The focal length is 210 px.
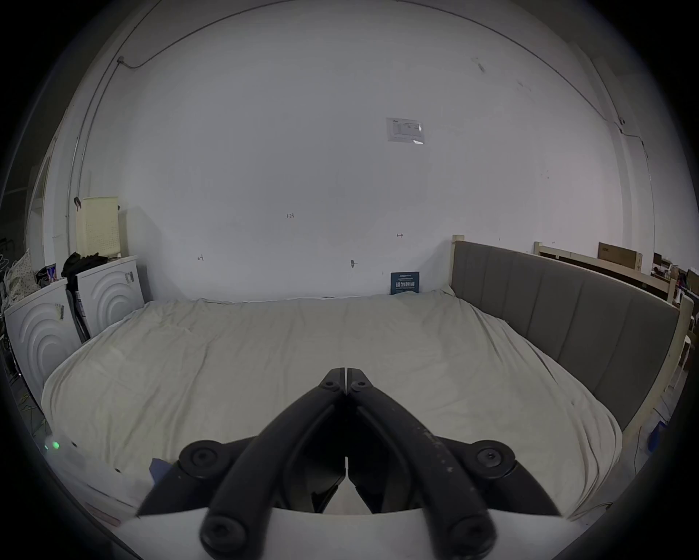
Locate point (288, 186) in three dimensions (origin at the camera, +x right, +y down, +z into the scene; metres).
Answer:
(-0.343, -0.526, 1.047)

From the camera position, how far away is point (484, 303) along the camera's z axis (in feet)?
2.538

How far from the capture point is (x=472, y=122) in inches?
37.64

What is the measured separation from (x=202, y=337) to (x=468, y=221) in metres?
1.529

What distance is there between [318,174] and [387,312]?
81.4 cm

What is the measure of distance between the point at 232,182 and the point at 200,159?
34.0cm

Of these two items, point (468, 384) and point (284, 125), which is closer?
point (468, 384)

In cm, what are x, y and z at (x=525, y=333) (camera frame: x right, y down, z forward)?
(59.0, 17.6, 51.5)

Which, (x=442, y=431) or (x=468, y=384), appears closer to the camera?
(x=442, y=431)

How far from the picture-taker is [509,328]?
0.573 m

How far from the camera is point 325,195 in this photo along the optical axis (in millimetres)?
1071

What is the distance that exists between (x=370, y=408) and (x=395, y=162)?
4.031ft

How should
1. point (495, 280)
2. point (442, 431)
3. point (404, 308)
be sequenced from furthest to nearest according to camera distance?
1. point (404, 308)
2. point (495, 280)
3. point (442, 431)

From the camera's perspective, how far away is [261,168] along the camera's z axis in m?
1.010

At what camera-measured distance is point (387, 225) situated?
3.693 feet

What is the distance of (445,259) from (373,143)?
31.91 inches

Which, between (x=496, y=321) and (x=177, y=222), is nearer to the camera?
(x=496, y=321)

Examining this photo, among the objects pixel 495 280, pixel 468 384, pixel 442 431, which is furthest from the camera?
pixel 495 280

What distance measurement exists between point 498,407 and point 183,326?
1164 mm

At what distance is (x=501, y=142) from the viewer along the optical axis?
98.5 centimetres

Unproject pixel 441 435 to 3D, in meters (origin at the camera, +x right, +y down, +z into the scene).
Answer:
(0.181, 0.307, 0.309)

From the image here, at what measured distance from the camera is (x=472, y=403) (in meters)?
0.367

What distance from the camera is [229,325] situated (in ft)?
2.582
